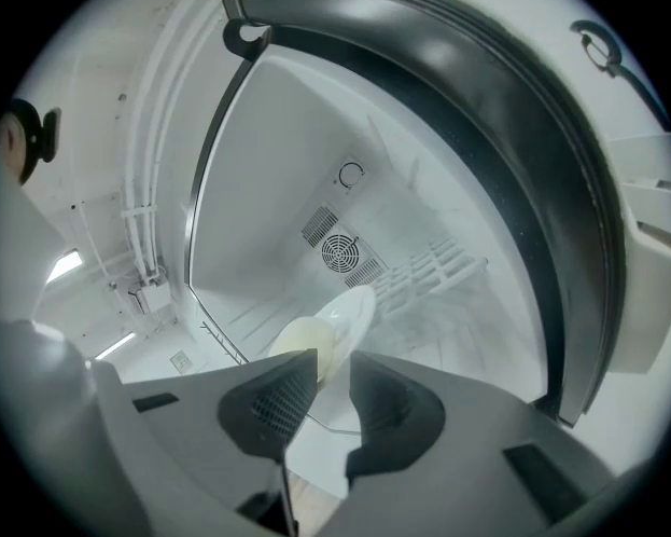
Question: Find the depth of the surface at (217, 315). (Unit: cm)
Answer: 26 cm

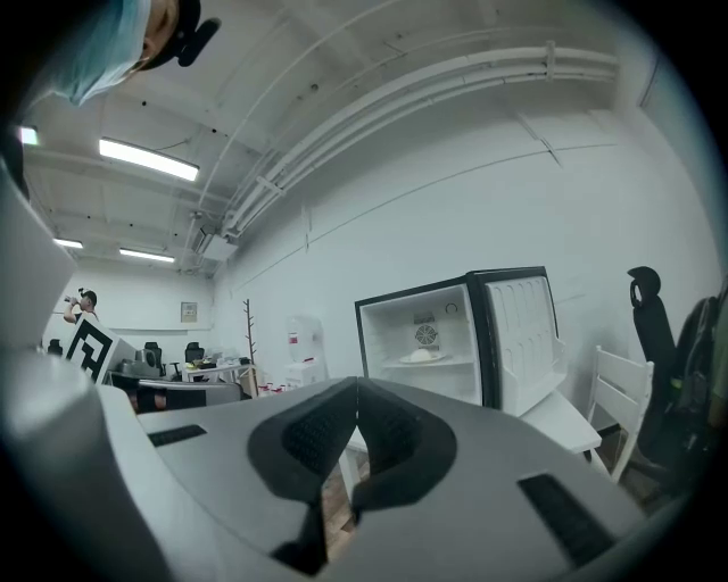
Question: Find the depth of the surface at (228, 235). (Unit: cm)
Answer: 257 cm

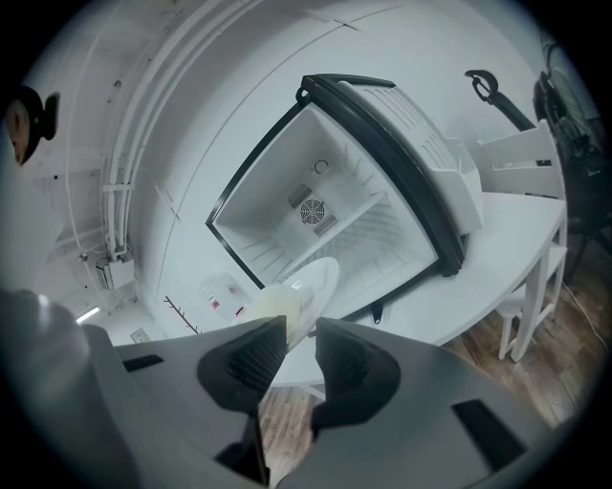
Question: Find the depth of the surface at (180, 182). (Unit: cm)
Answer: 117 cm

